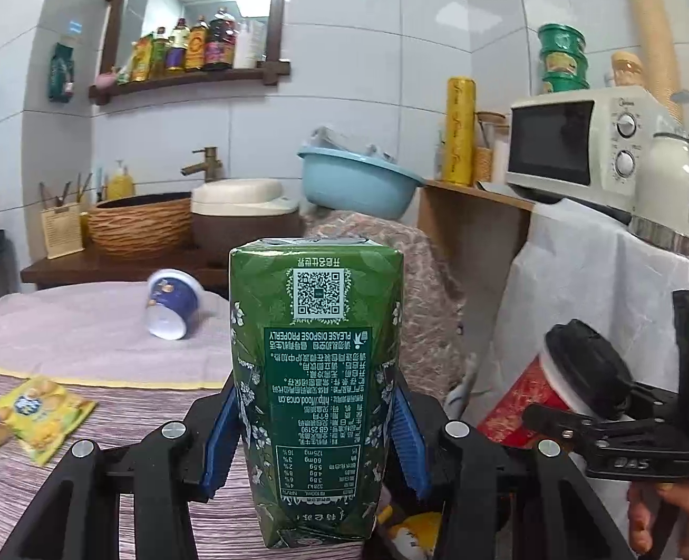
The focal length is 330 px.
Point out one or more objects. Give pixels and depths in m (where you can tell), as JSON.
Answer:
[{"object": "wicker basket", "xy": [141, 225], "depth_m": 0.655}, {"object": "tipped blue-and-white cup", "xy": [171, 309], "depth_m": 0.368}, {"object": "microwave", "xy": [584, 142]}, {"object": "yellow snack wrapper", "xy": [38, 409]}, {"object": "blue basin", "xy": [358, 179], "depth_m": 0.733}, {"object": "green drink carton", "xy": [315, 385], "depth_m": 0.085}]

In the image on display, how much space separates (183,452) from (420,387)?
869 millimetres

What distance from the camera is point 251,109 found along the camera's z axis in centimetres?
97.1

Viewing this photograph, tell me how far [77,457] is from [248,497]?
196 millimetres

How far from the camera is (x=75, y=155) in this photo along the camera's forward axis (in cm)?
79.5

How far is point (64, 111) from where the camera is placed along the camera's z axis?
673 millimetres

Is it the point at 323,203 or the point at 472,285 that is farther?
the point at 472,285

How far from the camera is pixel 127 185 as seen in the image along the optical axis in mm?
939

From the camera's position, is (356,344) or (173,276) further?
(173,276)

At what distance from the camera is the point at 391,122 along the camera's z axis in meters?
1.059

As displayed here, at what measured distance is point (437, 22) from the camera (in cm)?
93.2

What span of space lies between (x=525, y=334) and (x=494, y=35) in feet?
3.354

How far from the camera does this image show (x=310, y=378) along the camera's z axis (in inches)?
3.34

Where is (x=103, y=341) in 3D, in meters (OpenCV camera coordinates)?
(-0.334, 0.086, 0.355)

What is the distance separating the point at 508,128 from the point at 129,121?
1263 mm

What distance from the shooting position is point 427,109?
105.5 centimetres

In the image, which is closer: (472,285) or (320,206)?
(320,206)

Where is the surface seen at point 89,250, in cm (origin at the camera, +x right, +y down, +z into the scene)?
(-78.7, -9.8, 77.4)
